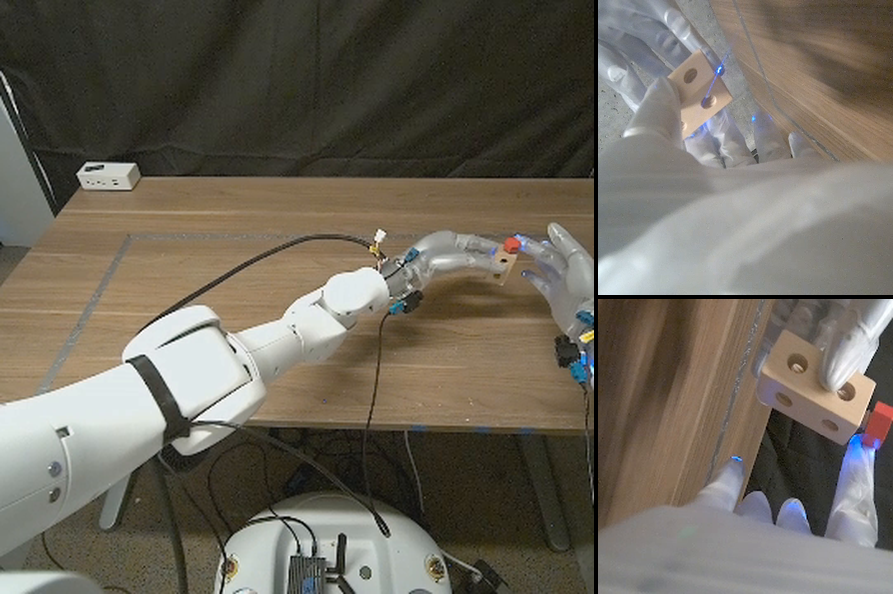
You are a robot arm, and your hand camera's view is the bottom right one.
1. Depth comparison between the point at (647,321) and the point at (664,433): which is farther?
point at (664,433)
2. farther from camera: the point at (671,476) or the point at (738,361)?
point at (738,361)
3. I want to know how far the point at (721,462) is from the camera. (in millimetres) Number only.
487
4. distance from camera to the point at (681,325) in millimetres? Number only.
286
5. How far back from the lens is the point at (665,359) in millimetres? Number only.
283
6. How far is the point at (671,476) from the point at (721,462) in millimetres? Number only.
142
